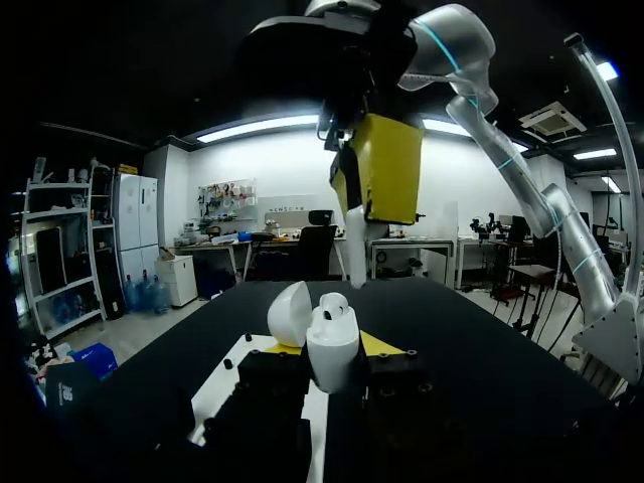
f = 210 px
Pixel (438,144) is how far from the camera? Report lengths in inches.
114.9 inches
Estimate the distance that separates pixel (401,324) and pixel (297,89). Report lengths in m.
3.258 meters
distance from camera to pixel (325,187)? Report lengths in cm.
305.4 centimeters
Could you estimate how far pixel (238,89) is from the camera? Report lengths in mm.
2256 millimeters
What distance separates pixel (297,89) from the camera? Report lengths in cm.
235.0 centimeters
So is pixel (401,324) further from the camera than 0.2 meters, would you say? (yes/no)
Yes
